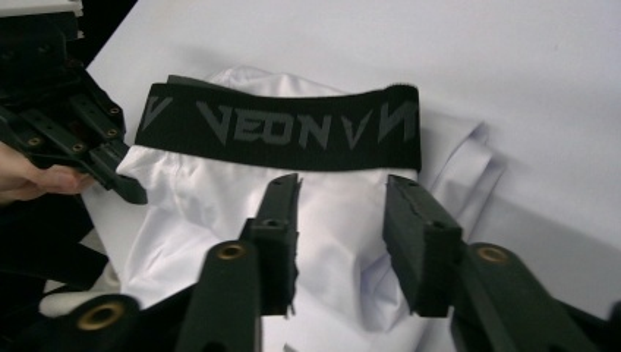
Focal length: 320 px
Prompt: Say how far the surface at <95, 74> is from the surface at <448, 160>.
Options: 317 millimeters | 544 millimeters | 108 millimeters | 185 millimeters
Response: 544 millimeters

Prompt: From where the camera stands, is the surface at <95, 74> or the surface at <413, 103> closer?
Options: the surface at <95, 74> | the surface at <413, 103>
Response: the surface at <413, 103>

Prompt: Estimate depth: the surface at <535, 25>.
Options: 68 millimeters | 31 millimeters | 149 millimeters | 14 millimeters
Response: 149 millimeters

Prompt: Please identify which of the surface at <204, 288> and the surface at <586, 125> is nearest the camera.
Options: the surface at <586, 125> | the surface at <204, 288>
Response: the surface at <204, 288>

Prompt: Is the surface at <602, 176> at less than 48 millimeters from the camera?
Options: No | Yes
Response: No

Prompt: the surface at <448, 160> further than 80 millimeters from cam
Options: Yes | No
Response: Yes

